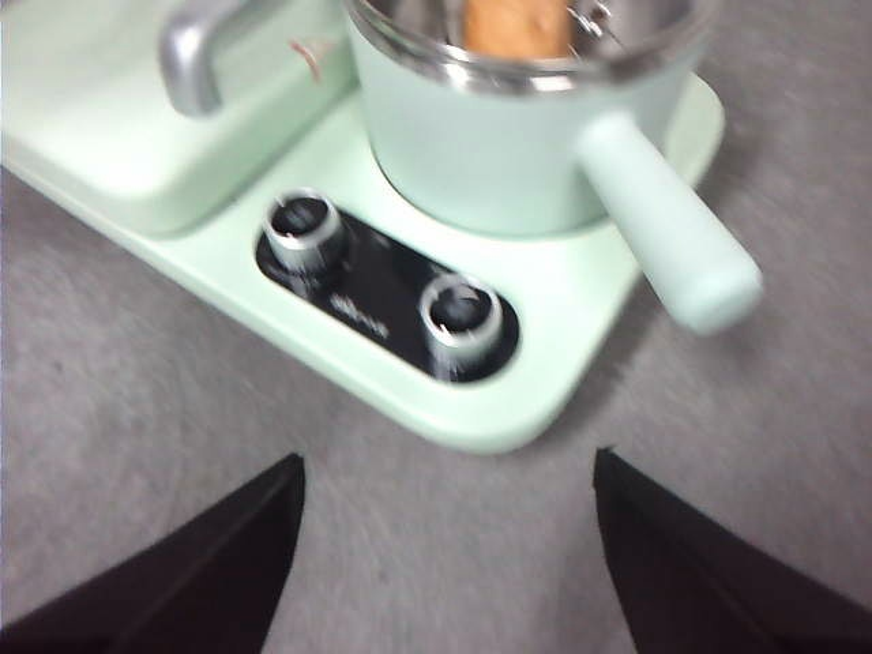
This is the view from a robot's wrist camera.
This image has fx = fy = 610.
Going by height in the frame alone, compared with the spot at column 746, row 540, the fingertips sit higher.
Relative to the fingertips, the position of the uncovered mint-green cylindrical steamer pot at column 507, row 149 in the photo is higher.
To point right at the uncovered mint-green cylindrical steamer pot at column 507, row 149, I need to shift 2.3 centimetres right and 4.9 centimetres up.
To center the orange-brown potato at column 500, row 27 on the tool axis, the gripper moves 2.2 centimetres right and 9.5 centimetres up.
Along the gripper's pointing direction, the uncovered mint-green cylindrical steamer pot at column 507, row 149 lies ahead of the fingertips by 14.9 centimetres.
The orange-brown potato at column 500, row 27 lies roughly 20.6 centimetres from the fingertips.
